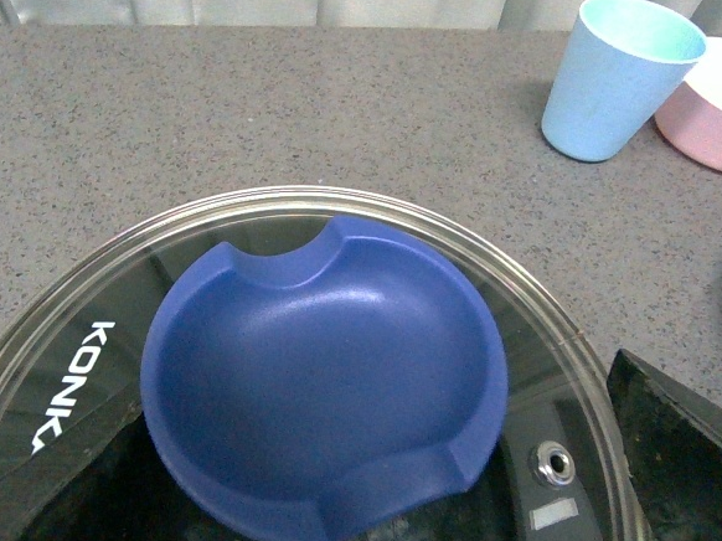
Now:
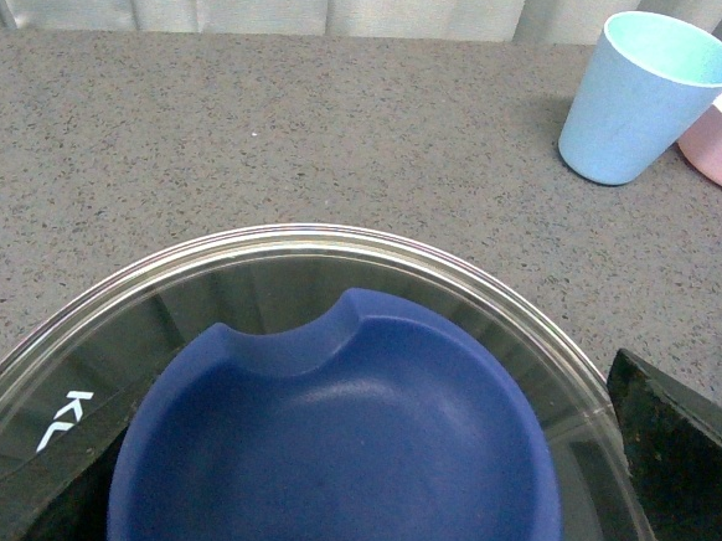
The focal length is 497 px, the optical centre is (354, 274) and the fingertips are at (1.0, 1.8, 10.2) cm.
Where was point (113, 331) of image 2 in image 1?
[117, 291]
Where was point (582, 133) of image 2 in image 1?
[562, 112]
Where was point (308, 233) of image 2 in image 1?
[301, 195]
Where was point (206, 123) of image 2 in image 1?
[204, 110]
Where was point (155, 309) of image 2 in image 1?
[155, 272]
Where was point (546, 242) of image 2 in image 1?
[529, 215]
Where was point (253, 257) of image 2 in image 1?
[249, 217]
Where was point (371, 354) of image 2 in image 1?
[355, 268]
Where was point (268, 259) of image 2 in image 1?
[263, 219]
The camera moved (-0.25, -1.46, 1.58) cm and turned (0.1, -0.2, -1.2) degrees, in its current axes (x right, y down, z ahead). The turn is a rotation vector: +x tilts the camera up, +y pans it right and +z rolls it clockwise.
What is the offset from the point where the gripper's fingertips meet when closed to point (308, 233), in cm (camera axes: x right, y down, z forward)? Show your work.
Same point in image 1: (301, 195)
Lens distortion: small
With the camera's turn undone = (301, 195) rotated by (-0.1, 0.2, 1.2) degrees = (304, 195)
Shift in y = 195 - 233 = -38 px
Pixels from centre = 195 - 274 = -79 px
Depth = (focal length * move down - pixels from centre * move ahead) / shift = (497 * (-1.46) - (-79) * 1.58) / (-38) = (-725.62 - (-124.82)) / (-38) = -600.8 / (-38) = 15.8 cm
Right of the camera = (x - centre x) * depth / focal length = (308 - 354) * 15.8 / 497 = -1.5 cm
Down from the camera = (y - centre y) * depth / focal length = (233 - 274) * 15.8 / 497 = -1.3 cm
Offset = (right, down, depth) - fingertips = (-1.5, -1.3, 15.8) - (1.0, 1.8, 10.2) = (-2.5, -3.1, 5.6) cm
Between the fingers? no
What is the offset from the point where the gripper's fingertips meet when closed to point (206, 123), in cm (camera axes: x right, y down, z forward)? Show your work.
Same point in image 1: (204, 110)
Lens distortion: small
With the camera's turn undone = (204, 110) rotated by (-0.1, 0.2, 1.2) degrees = (209, 108)
Shift in y = 108 - 123 = -15 px
Pixels from centre = 108 - 274 = -166 px
Depth = (focal length * move down - pixels from centre * move ahead) / shift = (497 * (-1.46) - (-166) * 1.58) / (-15) = (-725.62 - (-262.28)) / (-15) = -463.34 / (-15) = 30.9 cm
Right of the camera = (x - centre x) * depth / focal length = (206 - 354) * 30.9 / 497 = -9.2 cm
Down from the camera = (y - centre y) * depth / focal length = (123 - 274) * 30.9 / 497 = -9.4 cm
Offset = (right, down, depth) - fingertips = (-9.2, -9.4, 30.9) - (1.0, 1.8, 10.2) = (-10.2, -11.2, 20.7) cm
Between the fingers? no
